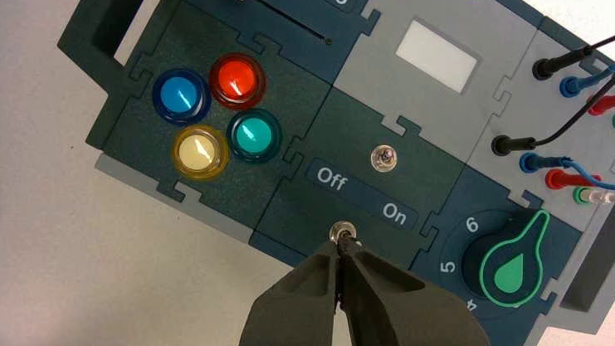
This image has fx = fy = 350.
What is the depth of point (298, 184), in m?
0.213
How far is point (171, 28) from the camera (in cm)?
20.0
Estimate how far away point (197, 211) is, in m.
0.207
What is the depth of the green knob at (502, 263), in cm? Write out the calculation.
Physical size ≈ 5.2 cm
Edge pixels: (498, 304), (508, 221)
Size in the image = sqrt((508 - 498)^2 + (304 - 221)^2) = 84 px
Distance = focal length * physical size / size in the image = 350 * 5.2 / 84 = 21.7 cm
